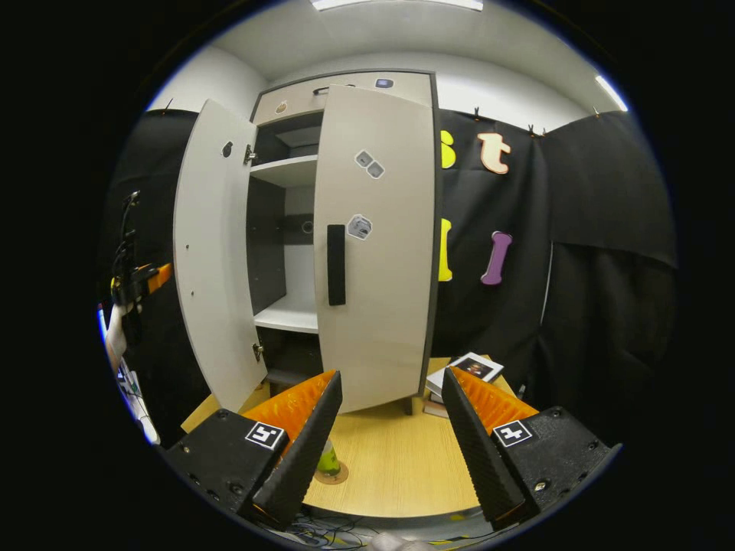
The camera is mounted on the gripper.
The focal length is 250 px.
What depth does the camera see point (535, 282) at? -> I'd estimate 95.8 cm.
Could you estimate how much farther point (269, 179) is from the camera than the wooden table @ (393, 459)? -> I'd say 23.0 cm.
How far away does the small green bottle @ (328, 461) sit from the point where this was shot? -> The depth is 35.1 cm.
